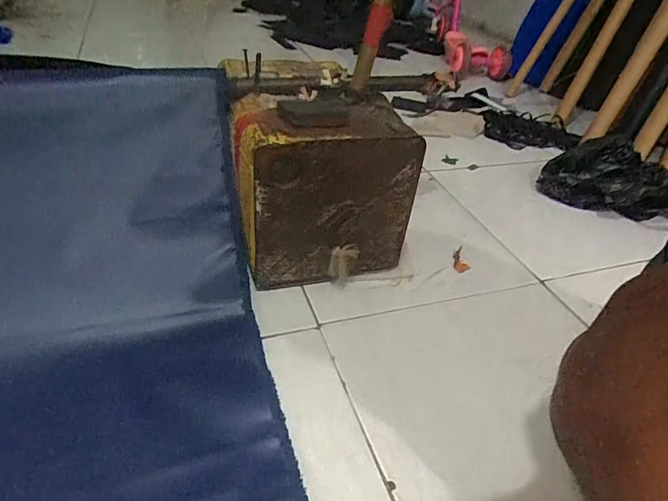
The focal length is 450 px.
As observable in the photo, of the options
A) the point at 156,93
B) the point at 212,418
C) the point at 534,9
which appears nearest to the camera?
the point at 212,418

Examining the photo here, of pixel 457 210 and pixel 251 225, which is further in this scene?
pixel 457 210

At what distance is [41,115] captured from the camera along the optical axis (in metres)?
0.553

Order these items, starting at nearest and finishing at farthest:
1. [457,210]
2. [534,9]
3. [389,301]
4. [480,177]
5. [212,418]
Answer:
1. [212,418]
2. [389,301]
3. [457,210]
4. [480,177]
5. [534,9]

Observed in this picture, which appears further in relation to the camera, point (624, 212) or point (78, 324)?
point (624, 212)

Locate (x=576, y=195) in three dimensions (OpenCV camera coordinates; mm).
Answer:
(518, -117, 954)

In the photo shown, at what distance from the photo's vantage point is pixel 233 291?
61.4cm

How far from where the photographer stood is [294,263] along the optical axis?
646mm

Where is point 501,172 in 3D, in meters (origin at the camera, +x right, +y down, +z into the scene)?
(0.413, -0.193, 1.103)

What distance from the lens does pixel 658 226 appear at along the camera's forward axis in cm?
94.1

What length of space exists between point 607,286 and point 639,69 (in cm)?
68.1

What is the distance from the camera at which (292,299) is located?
0.663 meters

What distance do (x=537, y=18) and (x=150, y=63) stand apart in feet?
5.343

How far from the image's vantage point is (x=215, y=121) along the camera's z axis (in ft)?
1.980

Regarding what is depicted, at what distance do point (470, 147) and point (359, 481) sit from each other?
3.015 ft

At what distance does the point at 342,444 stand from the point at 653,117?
1148 mm

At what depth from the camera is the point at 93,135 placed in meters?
0.570

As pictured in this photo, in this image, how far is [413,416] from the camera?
53.1cm

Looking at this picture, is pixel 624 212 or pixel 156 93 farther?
pixel 624 212

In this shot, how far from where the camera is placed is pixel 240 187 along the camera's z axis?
0.606 metres

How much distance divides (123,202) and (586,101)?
134.3 centimetres

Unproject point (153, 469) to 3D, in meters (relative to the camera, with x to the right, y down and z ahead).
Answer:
(-0.185, 0.224, 0.456)

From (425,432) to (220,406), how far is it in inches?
9.32
